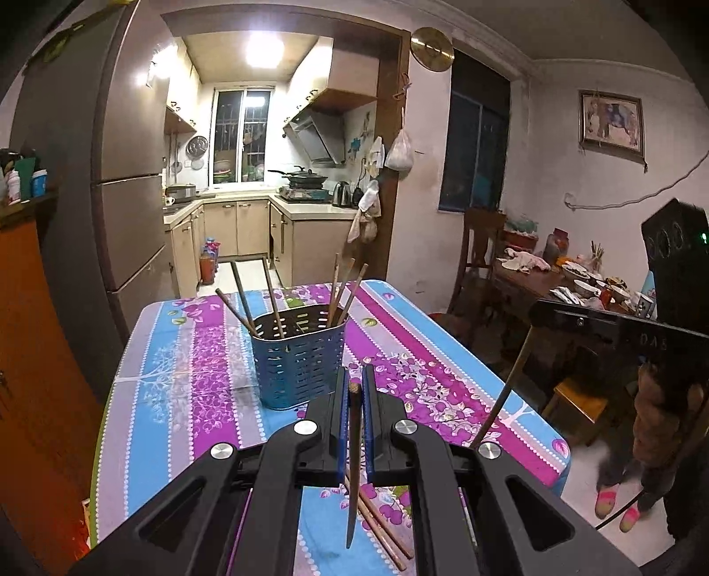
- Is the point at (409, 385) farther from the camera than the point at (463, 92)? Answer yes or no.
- No
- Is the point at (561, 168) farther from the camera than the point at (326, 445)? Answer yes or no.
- Yes
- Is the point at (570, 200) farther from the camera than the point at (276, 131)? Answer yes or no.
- No
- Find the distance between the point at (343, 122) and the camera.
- ~2.08 m
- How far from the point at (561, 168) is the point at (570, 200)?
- ~0.29 m
